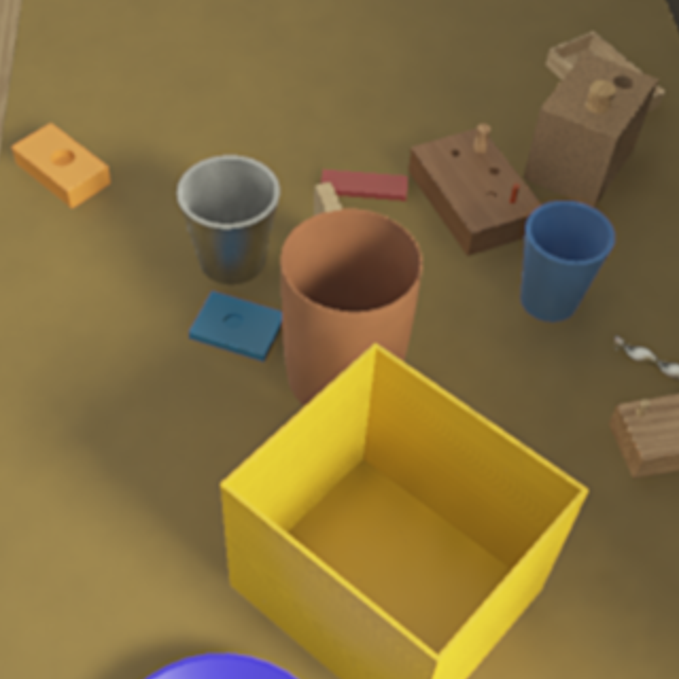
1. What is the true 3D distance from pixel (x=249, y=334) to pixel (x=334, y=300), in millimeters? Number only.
72
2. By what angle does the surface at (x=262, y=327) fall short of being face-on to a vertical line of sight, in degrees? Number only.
1
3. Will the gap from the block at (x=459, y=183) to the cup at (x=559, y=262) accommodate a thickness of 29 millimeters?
Yep
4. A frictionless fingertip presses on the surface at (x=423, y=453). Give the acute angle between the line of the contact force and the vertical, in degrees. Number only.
90
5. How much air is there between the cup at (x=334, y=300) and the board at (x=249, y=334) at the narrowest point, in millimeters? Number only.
17
